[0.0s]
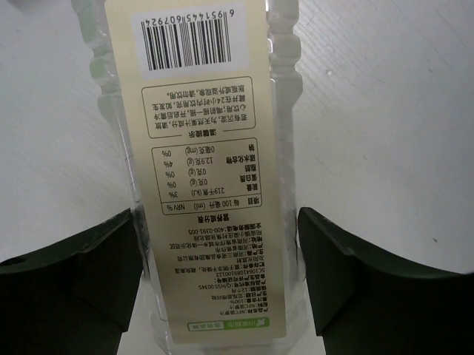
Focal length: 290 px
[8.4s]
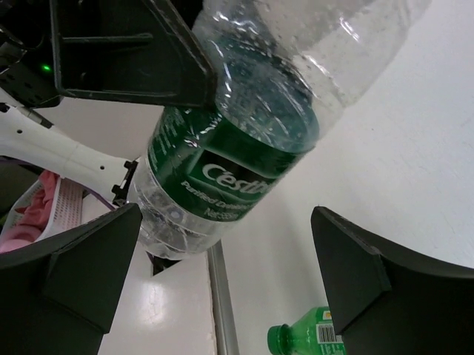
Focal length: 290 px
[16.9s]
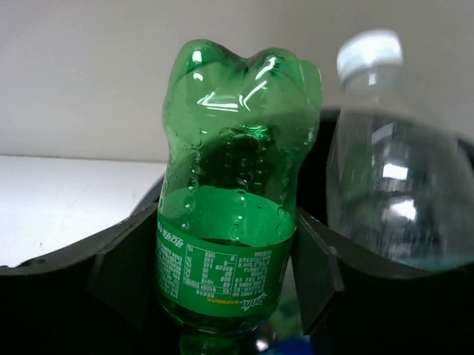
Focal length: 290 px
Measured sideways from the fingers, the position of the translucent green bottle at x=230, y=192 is 4 millimetres to the right.
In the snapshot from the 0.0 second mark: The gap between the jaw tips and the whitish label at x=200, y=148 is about 55 millimetres.
